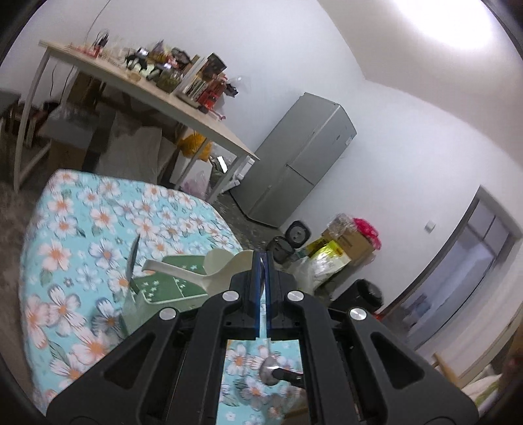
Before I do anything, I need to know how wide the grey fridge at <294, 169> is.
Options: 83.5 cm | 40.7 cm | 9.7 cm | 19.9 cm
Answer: 83.5 cm
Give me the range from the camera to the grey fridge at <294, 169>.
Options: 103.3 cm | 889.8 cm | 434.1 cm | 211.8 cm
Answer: 211.8 cm
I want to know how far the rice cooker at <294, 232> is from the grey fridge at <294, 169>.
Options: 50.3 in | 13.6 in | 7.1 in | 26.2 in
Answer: 26.2 in
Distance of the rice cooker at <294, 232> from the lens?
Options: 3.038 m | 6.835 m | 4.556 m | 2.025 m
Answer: 2.025 m
